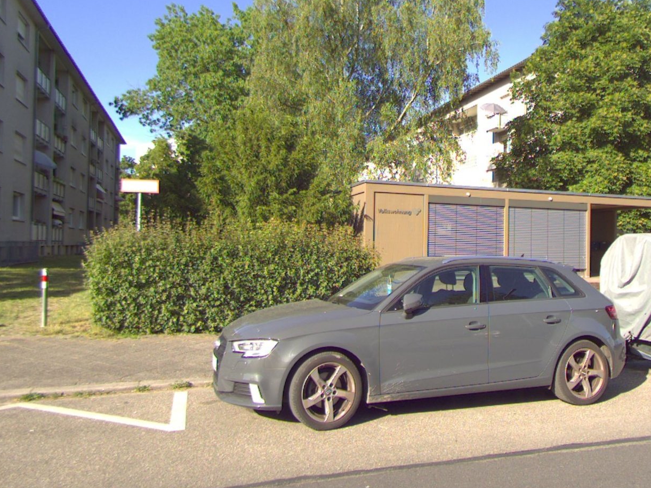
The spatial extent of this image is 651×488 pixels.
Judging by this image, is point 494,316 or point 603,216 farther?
point 603,216

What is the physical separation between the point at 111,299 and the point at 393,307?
549cm

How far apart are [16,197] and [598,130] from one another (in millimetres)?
27261

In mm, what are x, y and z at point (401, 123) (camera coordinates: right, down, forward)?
(3121, -4716, 21127)

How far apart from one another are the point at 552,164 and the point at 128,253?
68.1 ft

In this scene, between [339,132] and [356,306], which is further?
[339,132]

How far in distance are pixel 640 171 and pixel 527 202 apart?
9.93m

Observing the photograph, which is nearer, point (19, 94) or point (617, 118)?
point (617, 118)

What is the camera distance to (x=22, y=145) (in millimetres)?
26441

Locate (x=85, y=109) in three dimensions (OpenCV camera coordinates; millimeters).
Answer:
(-18249, -9904, 41427)

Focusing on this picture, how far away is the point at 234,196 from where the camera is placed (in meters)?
15.2

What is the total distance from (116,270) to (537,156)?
20647mm

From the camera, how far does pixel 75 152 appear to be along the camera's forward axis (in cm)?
3841

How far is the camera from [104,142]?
51.1 meters

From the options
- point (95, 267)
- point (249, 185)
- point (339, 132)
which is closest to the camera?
point (95, 267)

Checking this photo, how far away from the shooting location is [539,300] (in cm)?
496

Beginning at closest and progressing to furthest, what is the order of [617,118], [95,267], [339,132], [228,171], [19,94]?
[95,267]
[228,171]
[339,132]
[617,118]
[19,94]

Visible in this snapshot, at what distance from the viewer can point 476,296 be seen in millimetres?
4838

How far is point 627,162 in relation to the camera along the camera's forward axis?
22457 mm

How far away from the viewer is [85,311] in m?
8.55

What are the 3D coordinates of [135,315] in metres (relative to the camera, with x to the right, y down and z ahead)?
(-2.97, 1.07, 8.53)

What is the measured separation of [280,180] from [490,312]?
1055cm

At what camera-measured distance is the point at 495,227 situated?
1601 cm
